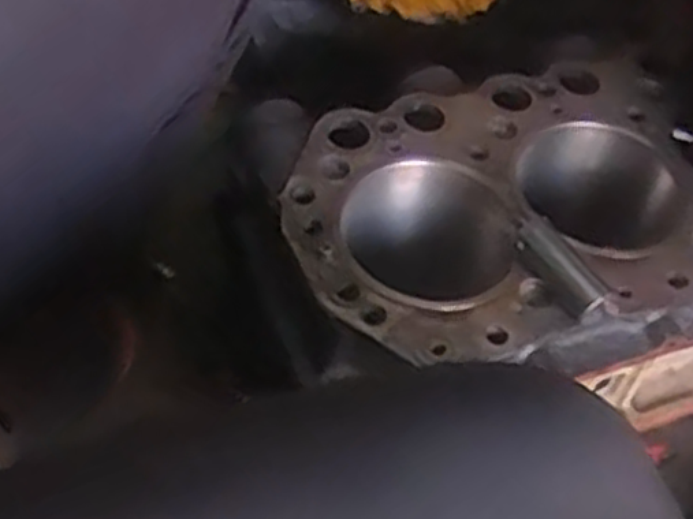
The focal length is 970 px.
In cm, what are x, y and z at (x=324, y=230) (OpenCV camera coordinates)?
(-1.2, -1.5, 50.4)

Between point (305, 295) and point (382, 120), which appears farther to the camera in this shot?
point (382, 120)

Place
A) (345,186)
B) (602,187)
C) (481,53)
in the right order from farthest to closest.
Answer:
1. (481,53)
2. (602,187)
3. (345,186)

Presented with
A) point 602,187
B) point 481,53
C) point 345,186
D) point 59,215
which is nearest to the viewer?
point 59,215

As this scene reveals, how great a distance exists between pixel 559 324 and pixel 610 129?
155mm

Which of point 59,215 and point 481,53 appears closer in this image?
point 59,215

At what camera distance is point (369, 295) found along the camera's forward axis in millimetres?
484

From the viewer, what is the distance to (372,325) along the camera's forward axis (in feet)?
1.551

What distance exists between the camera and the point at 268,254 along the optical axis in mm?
521

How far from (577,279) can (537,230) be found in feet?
0.110

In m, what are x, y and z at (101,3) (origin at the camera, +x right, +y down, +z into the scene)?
(-0.120, -0.126, 0.466)

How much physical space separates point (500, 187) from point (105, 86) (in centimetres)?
21.9

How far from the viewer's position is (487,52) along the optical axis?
2.861 ft

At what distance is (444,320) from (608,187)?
173 millimetres

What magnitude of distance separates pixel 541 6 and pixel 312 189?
45.1 cm

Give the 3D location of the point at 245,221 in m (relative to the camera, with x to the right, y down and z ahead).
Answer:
(-0.058, -0.021, 0.547)

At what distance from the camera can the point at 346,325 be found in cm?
47.4

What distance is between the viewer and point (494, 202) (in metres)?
0.537

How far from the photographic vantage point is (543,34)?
2.899 feet

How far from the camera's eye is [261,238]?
0.529 meters

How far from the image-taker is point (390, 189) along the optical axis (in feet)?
1.792

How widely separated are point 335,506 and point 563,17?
705 millimetres

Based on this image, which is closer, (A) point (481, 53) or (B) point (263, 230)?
(B) point (263, 230)
